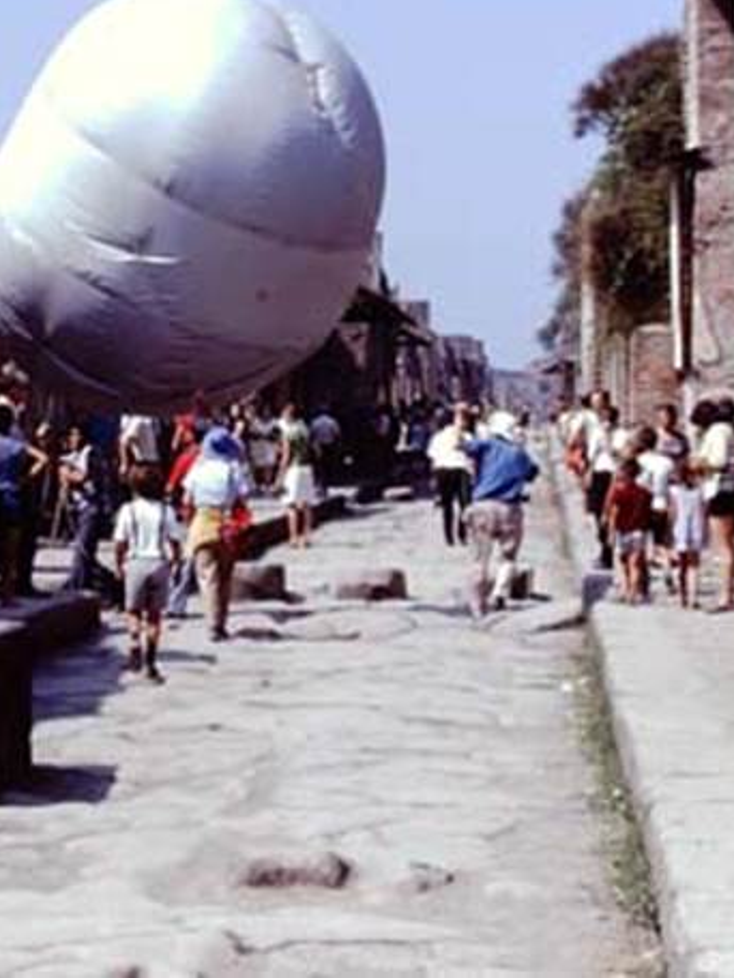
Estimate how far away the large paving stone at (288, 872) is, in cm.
696.1
